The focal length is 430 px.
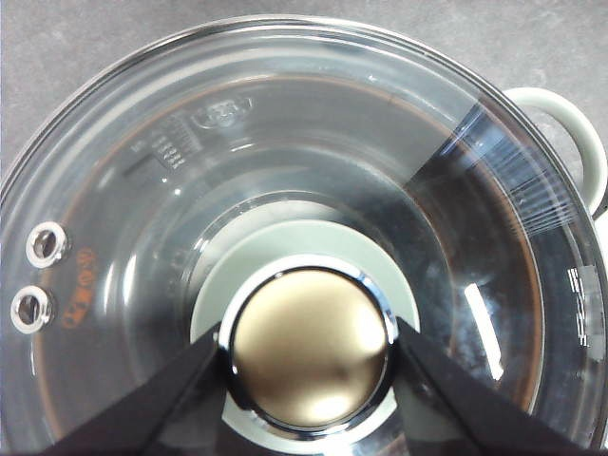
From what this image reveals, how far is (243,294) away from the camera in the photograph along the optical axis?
0.107m

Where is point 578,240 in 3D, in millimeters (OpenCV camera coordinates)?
(107, 6, 177)

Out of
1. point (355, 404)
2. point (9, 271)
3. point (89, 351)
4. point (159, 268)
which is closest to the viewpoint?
point (355, 404)

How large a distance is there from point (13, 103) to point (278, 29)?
0.241 m

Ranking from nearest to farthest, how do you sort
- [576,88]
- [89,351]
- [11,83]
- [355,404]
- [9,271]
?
1. [355,404]
2. [9,271]
3. [89,351]
4. [11,83]
5. [576,88]

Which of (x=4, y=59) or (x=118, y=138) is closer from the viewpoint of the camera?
(x=118, y=138)

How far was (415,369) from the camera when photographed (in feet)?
0.330

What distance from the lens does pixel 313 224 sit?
0.424 feet

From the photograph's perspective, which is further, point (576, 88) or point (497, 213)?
point (576, 88)

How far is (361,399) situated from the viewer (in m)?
0.105

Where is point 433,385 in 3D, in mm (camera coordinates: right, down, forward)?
(25, 33, 91)

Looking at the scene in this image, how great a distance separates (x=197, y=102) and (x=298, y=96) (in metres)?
0.044

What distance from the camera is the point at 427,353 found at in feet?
0.338

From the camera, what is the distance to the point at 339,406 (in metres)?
0.105

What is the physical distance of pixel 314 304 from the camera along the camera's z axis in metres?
0.107

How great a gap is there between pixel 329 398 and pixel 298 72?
13.3 cm

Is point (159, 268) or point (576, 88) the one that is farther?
point (576, 88)

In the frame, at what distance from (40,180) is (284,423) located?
0.419 feet

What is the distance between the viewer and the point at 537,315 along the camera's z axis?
188 mm

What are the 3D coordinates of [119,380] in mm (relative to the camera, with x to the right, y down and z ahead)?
(-95, 74, 209)

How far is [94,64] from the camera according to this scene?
0.312 metres

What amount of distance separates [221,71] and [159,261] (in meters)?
0.110

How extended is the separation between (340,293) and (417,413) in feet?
0.109
